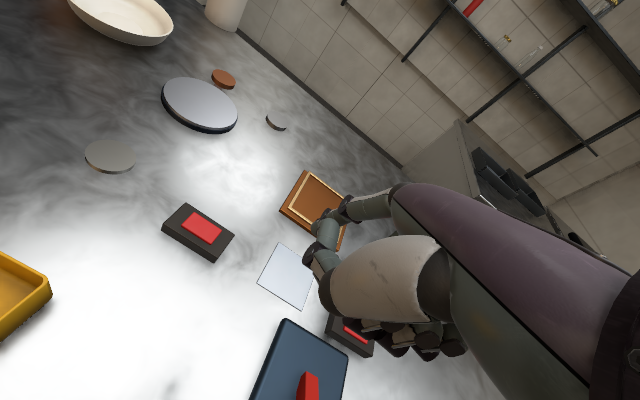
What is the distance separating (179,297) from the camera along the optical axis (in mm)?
347

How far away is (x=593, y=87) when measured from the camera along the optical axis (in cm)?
217.5

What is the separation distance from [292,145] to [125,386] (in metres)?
0.532

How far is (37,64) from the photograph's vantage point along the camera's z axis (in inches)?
16.17

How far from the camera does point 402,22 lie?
2.266 m

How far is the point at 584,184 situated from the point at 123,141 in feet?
12.257

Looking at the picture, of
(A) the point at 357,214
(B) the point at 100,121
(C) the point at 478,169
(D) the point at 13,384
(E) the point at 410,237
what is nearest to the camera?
(E) the point at 410,237

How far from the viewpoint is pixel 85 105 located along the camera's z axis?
0.418 m

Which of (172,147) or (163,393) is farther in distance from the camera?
(172,147)

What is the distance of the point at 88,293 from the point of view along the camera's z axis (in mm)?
299

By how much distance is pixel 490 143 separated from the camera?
2.745m

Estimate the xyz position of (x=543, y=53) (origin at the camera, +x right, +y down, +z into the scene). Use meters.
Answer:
(1.816, -1.190, 2.133)

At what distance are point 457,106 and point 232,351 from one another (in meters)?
2.860

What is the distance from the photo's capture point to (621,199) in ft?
7.946

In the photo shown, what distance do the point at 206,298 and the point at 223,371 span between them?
0.306ft

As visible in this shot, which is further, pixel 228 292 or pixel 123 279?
pixel 228 292

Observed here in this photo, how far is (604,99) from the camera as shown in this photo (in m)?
2.203

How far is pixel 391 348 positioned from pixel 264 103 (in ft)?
2.244

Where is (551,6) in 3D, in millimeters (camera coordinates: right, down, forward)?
(1727, -1444, 1958)

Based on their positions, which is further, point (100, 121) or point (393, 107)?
point (393, 107)

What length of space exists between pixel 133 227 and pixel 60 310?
11.6 cm

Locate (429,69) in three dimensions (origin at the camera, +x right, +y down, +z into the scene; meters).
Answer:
(1.011, -1.204, 2.423)

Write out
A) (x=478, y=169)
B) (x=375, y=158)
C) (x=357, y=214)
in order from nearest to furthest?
1. (x=357, y=214)
2. (x=375, y=158)
3. (x=478, y=169)
